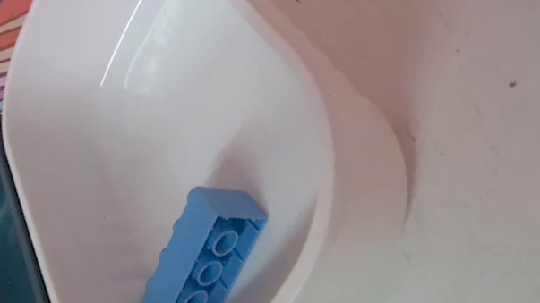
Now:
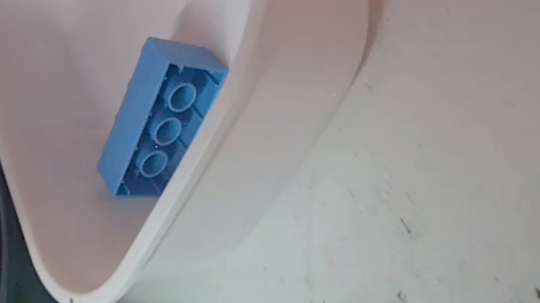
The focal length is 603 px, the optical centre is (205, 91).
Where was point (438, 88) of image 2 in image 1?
[472, 268]
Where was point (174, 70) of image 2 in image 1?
[220, 221]
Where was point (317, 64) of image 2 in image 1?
[365, 246]
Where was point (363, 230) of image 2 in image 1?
out of view
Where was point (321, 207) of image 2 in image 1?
out of view
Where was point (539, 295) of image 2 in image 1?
out of view
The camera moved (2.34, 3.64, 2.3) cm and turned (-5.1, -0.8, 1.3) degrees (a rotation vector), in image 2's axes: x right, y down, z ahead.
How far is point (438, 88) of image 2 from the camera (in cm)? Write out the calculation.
In image 1: (472, 268)
Lens distortion: small, but non-square pixels can throw off triangulation
Depth by eye ≈ 18.3 cm
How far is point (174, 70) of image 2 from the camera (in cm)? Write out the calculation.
In image 1: (220, 221)
Lens distortion: small, but non-square pixels can throw off triangulation
Depth by eye ≈ 24.6 cm
